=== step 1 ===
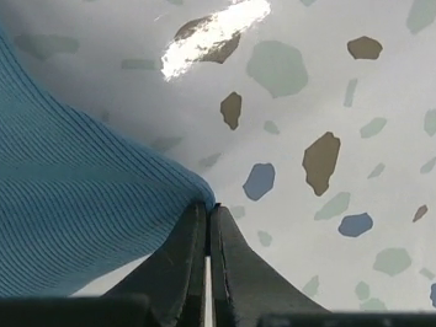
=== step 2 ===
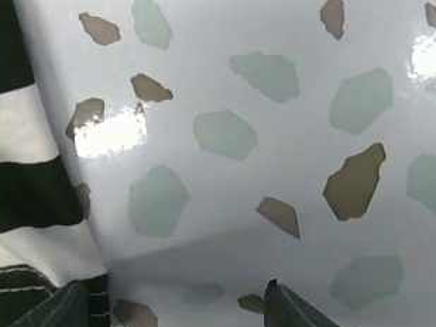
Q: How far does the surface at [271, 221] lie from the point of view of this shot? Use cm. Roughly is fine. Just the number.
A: 14
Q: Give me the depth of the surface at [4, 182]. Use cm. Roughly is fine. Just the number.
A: 14
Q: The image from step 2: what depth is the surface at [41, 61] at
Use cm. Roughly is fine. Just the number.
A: 14
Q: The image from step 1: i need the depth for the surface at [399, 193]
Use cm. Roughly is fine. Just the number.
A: 21
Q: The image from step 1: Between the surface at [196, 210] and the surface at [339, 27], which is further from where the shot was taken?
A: surface at [339, 27]
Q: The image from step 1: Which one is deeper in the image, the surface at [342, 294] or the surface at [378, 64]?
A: surface at [342, 294]
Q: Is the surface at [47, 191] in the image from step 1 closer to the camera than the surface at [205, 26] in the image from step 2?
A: No
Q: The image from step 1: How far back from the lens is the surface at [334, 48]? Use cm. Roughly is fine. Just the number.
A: 17
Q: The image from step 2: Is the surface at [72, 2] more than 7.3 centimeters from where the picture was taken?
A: Yes
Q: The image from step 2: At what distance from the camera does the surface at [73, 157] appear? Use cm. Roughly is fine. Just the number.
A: 14
